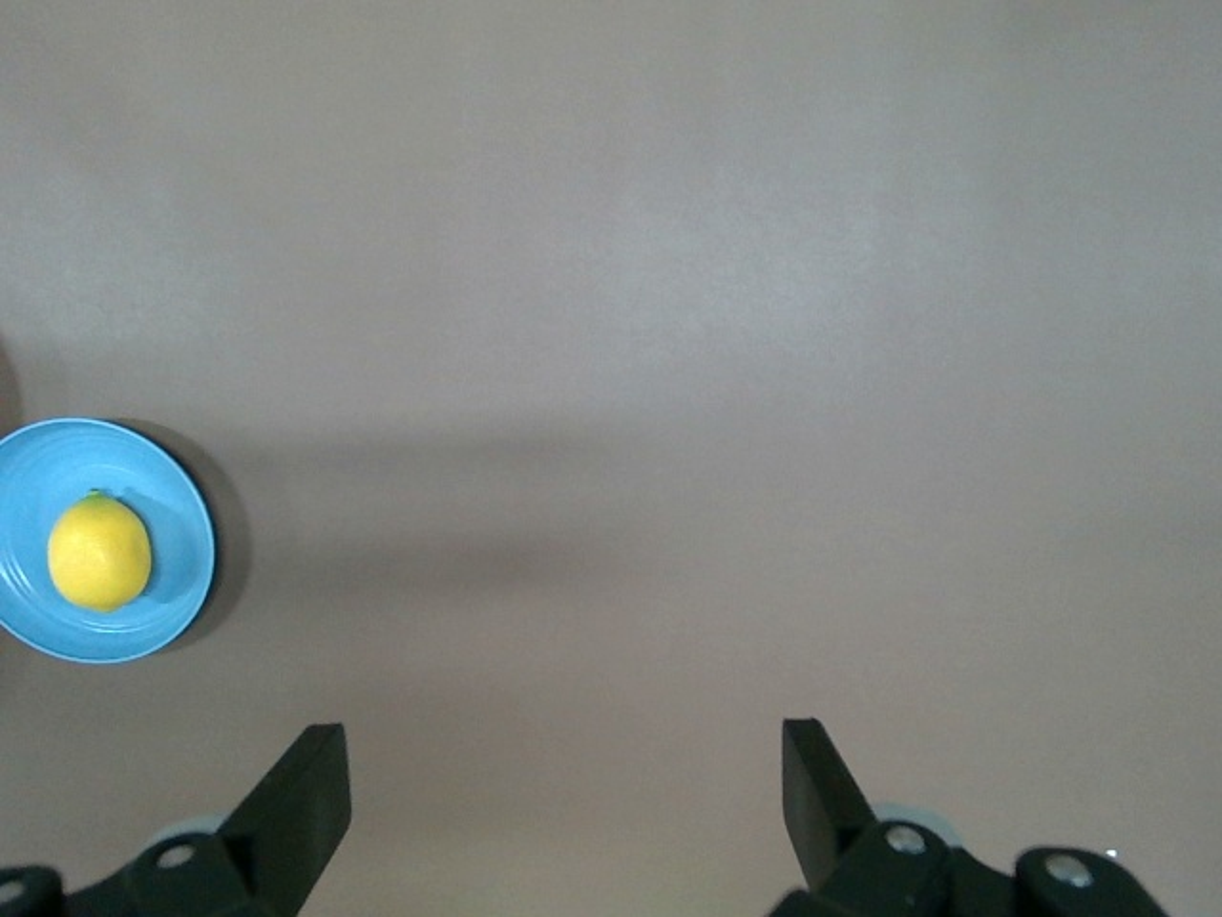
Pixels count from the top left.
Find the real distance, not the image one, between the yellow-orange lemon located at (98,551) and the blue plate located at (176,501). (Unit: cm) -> Around 6.3 cm.
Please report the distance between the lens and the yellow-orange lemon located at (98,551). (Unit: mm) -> Around 540 mm.
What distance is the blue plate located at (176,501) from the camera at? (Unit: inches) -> Around 22.8 in.
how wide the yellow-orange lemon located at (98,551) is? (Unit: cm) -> Around 7.8 cm.
